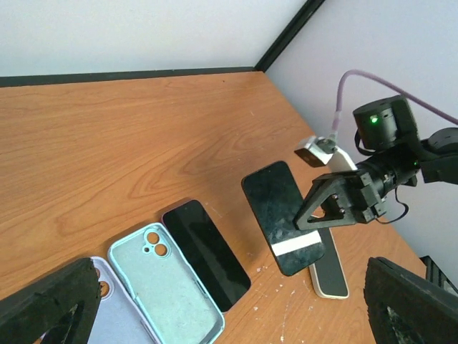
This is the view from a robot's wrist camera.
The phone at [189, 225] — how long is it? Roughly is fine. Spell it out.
fourteen centimetres
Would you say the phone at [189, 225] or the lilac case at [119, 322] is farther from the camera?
the phone
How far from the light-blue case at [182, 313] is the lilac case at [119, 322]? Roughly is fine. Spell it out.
seven centimetres
